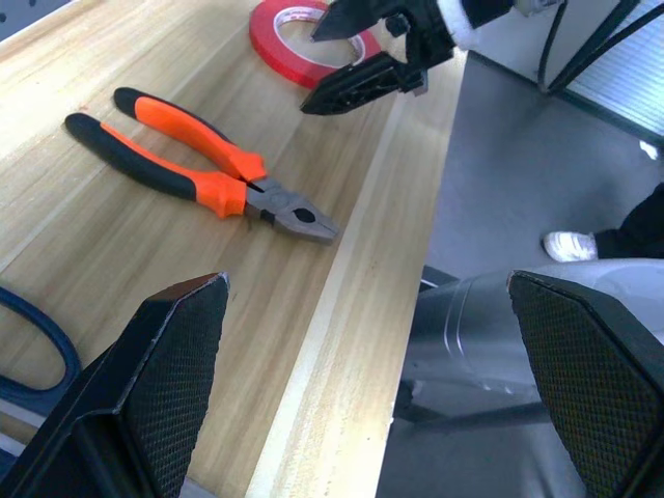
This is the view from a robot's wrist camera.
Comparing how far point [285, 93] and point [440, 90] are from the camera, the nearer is point [285, 93].
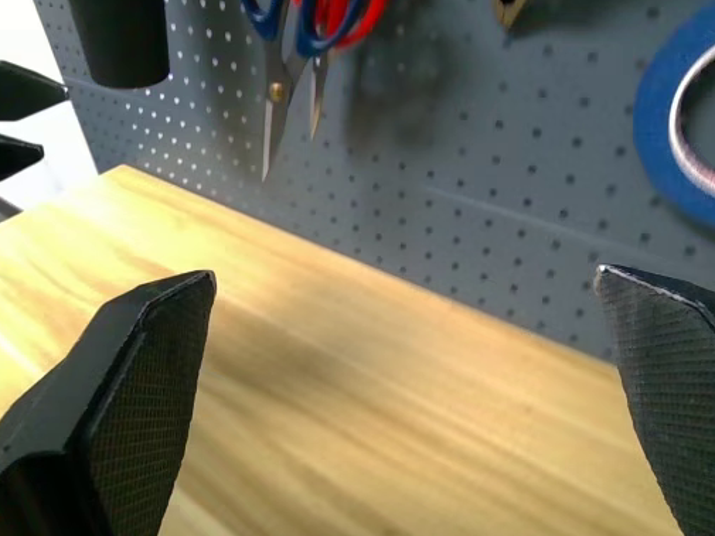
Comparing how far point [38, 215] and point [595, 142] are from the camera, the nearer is point [595, 142].
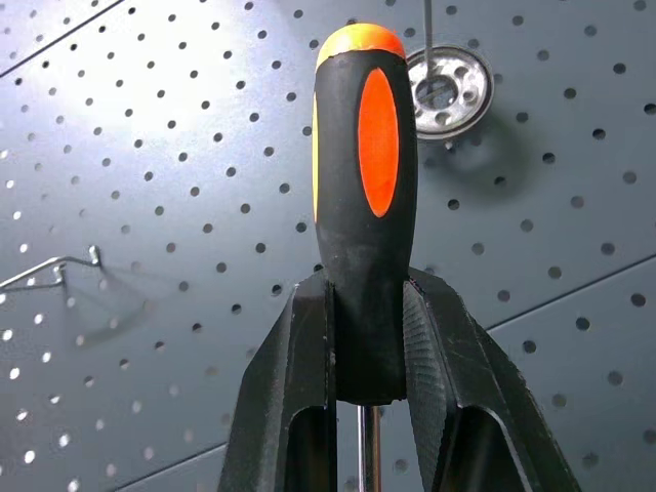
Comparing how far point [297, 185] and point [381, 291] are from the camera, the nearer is point [381, 291].
